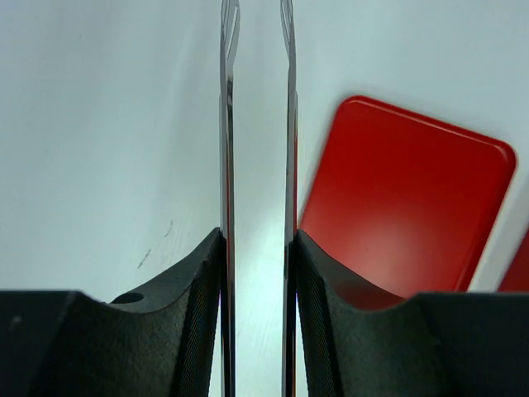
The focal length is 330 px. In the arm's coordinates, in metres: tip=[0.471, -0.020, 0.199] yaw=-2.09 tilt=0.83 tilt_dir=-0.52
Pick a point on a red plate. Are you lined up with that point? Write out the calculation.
Red plate: pixel (410, 185)
Spot straight below the gripper: (259, 209)
Error right in the picture ≈ 0.152 m
Error up in the picture ≈ 0.025 m
Picture right, in the arm's axes = (cos(yaw), sin(yaw)) = (cos(-2.09), sin(-2.09)) = (-0.496, -0.868)
Picture up, in the arm's axes = (-sin(yaw), cos(yaw)) = (0.868, -0.496)
Move = error right × picture right + error up × picture up = 0.152 × (-0.496, -0.868) + 0.025 × (0.868, -0.496) = (-0.054, -0.144) m
New position = tip + move = (0.471, -0.020) + (-0.054, -0.144) = (0.417, -0.164) m
Distance to move = √((-0.054)² + (-0.144)²) = 0.154 m
Lined up (within 0.02 m)? 0.154 ≥ 0.02, so no
